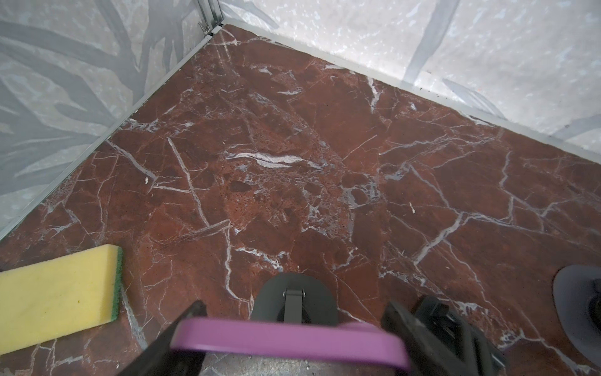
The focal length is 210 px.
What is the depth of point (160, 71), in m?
0.403
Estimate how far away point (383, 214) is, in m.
0.238
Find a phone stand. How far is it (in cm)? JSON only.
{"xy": [294, 293], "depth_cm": 19.8}
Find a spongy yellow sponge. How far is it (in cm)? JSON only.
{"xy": [59, 290], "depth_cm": 20.4}
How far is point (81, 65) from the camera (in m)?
0.306
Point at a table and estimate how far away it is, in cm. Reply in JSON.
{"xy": [293, 146], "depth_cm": 27.9}
